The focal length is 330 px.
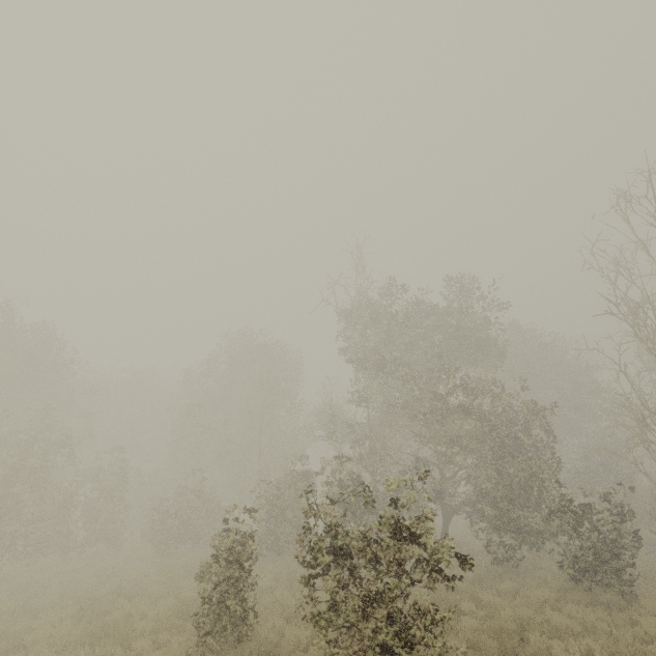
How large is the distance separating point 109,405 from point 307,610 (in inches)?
1320

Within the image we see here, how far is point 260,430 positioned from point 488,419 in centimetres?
1419

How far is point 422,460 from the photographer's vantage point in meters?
17.6

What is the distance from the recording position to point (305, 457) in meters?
19.2

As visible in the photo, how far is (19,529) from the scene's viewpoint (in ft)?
51.0

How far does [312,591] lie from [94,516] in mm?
20333

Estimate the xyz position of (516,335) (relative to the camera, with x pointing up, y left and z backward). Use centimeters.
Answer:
(-67, -1553, -2728)

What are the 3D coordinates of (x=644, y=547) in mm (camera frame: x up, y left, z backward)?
(-11735, -16829, -17638)

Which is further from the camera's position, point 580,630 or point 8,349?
point 8,349

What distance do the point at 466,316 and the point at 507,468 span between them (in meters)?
7.20

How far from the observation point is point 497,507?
40.4 ft

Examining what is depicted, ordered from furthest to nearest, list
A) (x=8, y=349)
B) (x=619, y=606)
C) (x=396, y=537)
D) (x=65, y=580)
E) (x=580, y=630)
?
(x=8, y=349)
(x=65, y=580)
(x=619, y=606)
(x=580, y=630)
(x=396, y=537)

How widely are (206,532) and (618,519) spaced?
21074 millimetres

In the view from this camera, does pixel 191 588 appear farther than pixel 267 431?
No

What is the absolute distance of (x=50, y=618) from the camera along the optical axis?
9.65 metres

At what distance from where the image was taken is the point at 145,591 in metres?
12.8

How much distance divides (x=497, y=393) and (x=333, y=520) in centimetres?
1042

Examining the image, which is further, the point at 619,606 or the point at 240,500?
the point at 240,500

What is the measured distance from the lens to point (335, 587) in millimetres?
5581

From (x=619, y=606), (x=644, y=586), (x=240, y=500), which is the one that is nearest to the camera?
(x=619, y=606)

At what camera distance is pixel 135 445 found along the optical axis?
33.6 m

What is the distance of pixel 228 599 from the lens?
25.2ft

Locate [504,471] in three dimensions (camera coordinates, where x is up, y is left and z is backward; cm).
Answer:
(-577, -708, -1329)
